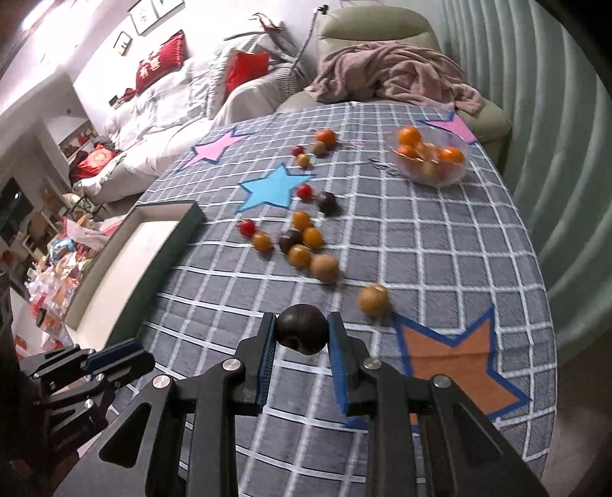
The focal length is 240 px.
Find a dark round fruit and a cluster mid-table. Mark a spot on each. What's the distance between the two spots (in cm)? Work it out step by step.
Dark round fruit: pixel (301, 333), depth ≈ 10.7 cm
Cluster mid-table: pixel (302, 244), depth ≈ 25.0 cm
Difference across the image ≈ 5.1 cm
Depth difference = 25.0 - 10.7 = 14.3 cm
Straight-line distance = √(difference across the image² + depth difference²) = √(5.1² + 14.3²) = 15.2 cm
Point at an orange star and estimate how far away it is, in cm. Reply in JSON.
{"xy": [455, 367], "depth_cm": 14.5}
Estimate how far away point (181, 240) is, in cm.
30.4
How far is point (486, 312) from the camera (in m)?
0.16
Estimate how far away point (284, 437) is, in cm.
14.5
